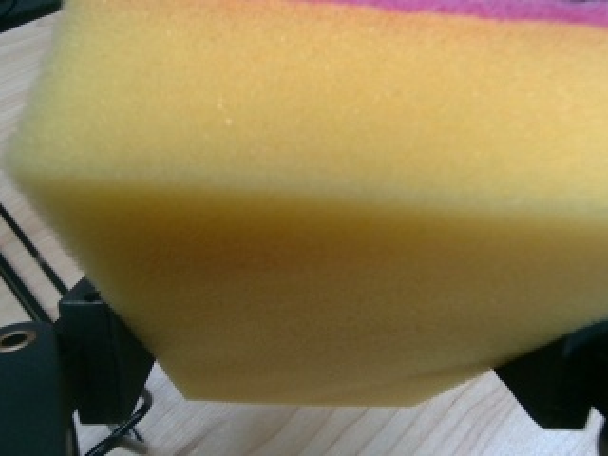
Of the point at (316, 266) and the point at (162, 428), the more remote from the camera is the point at (162, 428).
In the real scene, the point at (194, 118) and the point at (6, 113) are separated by 0.30m, point to point.
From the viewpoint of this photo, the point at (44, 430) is 0.05m away.
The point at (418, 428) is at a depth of 0.18m.
